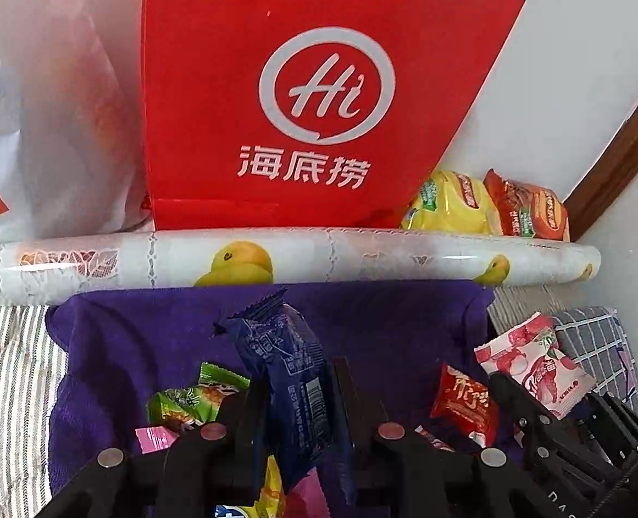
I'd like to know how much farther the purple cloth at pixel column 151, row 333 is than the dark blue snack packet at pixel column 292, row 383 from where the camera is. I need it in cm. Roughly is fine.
Approx. 11 cm
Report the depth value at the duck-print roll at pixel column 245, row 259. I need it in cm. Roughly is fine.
Approx. 22 cm
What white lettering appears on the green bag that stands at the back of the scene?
The bag at the back is red rather than green, and its white lettering reads "Hi" and "海底捞".
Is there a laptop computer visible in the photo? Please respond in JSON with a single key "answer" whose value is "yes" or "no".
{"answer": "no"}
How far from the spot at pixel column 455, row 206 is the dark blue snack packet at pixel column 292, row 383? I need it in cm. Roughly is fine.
Approx. 32 cm
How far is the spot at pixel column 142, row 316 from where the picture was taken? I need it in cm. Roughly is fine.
Approx. 20 cm
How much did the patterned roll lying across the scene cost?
The price of the patterned roll cannot be determined from the photo.
